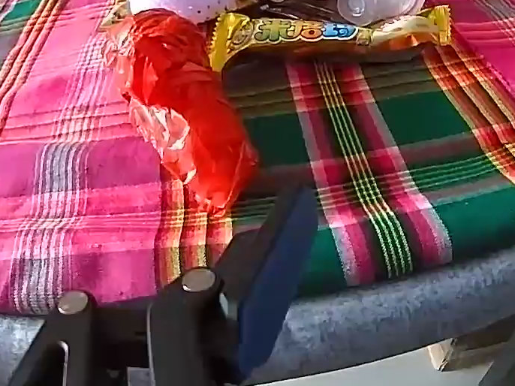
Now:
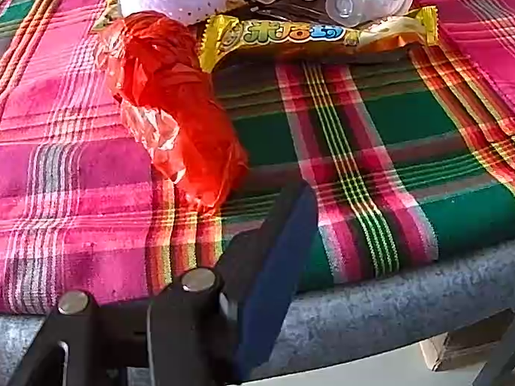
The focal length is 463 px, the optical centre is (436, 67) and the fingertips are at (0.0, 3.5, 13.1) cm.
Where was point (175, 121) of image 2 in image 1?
[185, 121]
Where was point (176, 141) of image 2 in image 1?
[186, 141]
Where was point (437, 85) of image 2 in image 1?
[449, 86]
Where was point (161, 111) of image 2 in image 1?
[171, 110]
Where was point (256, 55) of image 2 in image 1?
[267, 54]
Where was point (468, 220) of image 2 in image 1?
[482, 222]
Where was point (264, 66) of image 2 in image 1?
[275, 65]
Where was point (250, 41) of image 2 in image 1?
[261, 40]
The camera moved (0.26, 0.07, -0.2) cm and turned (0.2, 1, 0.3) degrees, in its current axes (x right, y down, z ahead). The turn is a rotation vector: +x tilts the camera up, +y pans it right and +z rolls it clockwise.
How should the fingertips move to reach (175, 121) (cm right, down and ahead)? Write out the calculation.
Same point in image 1: (185, 121)
Lens distortion: too large to triangulate
Depth by eye ≈ 15.6 cm
Right of the camera ≈ -10.0 cm
Down from the camera ≈ 2.1 cm
From the fingertips = (right, down, depth) - fingertips = (-10.0, 2.1, 15.6) - (0.0, 3.5, 13.1) = (-10.0, -1.4, 2.5) cm
Between the fingers? no
